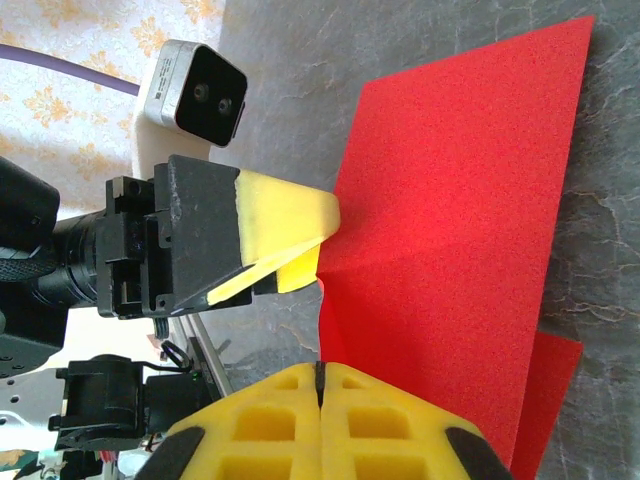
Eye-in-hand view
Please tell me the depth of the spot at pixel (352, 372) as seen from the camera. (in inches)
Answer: 3.3 inches.
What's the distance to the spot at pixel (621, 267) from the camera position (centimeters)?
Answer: 11.2 centimeters.
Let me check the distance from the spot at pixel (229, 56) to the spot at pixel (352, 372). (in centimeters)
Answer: 54.5 centimeters.
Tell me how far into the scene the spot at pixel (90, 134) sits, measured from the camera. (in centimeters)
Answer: 59.7 centimeters.
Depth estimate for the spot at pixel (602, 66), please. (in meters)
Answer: 0.122 meters.
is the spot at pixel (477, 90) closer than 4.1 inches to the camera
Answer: No.
